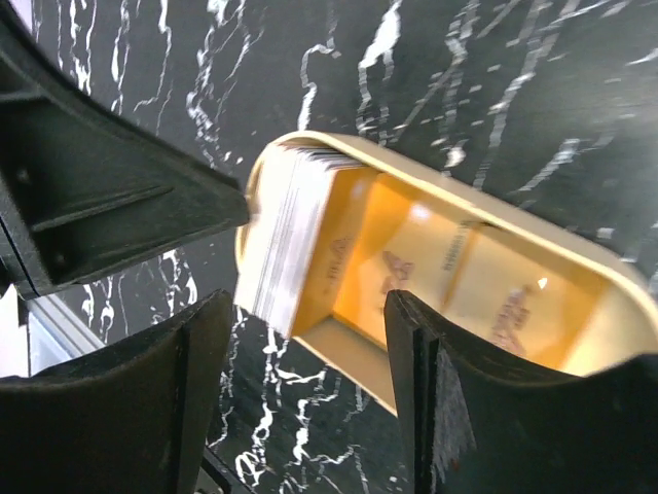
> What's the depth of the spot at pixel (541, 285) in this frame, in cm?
~16.4 cm
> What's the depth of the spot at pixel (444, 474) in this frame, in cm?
~8.4 cm
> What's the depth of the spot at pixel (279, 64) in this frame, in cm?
~23.5 cm
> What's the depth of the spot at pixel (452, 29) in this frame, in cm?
~17.9 cm
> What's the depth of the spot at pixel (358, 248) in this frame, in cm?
~21.0 cm
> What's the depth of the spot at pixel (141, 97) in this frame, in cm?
~31.4 cm
